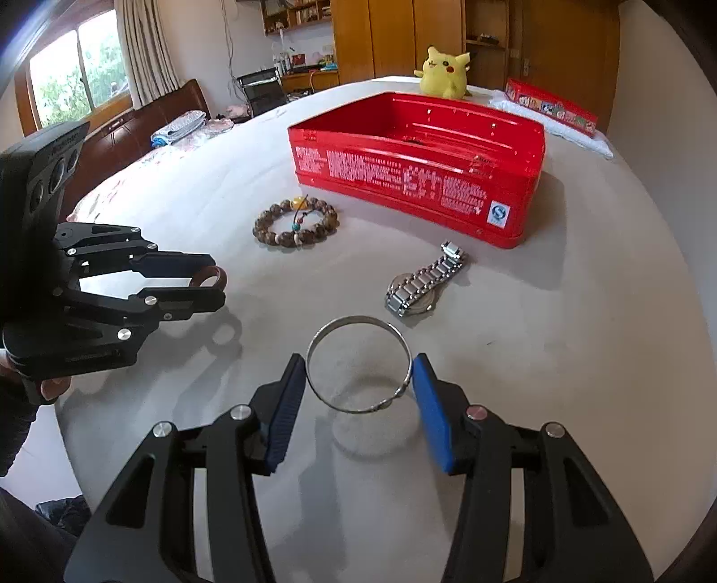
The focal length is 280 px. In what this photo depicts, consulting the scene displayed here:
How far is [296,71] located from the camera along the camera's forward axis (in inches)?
84.79

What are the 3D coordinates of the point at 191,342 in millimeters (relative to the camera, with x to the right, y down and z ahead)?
(-119, 34, 167)

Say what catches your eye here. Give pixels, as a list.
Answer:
- thin silver bangle [359, 363]

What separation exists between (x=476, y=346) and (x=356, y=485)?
0.103m

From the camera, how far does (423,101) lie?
0.336 metres

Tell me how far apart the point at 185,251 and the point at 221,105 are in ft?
9.804

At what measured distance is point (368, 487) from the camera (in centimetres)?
10.9

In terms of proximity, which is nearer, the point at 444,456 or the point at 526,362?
the point at 444,456

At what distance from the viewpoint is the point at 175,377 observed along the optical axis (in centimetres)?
14.9

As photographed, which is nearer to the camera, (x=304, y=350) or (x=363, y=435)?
(x=363, y=435)

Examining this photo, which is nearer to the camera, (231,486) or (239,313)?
(231,486)

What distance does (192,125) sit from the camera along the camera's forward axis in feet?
5.365

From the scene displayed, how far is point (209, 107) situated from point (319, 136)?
2.902 m

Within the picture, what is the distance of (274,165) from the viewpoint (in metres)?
0.334

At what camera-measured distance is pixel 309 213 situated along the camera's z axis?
24.9cm

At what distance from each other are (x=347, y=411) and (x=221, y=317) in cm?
11.5

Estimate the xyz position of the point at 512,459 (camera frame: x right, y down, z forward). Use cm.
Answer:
(4.5, 4.8, 6.1)

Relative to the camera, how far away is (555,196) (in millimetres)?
254
